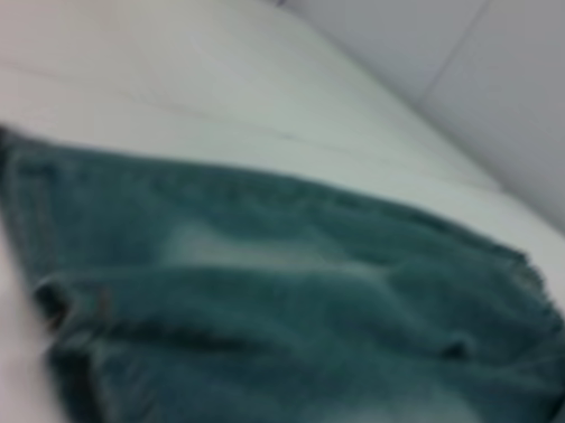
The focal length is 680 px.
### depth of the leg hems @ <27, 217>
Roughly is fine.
Approx. 14in

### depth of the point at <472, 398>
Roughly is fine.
Approx. 16in

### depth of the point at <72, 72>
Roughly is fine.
Approx. 22in

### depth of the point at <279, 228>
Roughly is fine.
Approx. 20in

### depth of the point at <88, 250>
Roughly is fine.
Approx. 14in

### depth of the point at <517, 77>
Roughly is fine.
Approx. 45in

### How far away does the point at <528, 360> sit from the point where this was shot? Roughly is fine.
Approx. 21in

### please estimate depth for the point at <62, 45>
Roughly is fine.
Approx. 23in

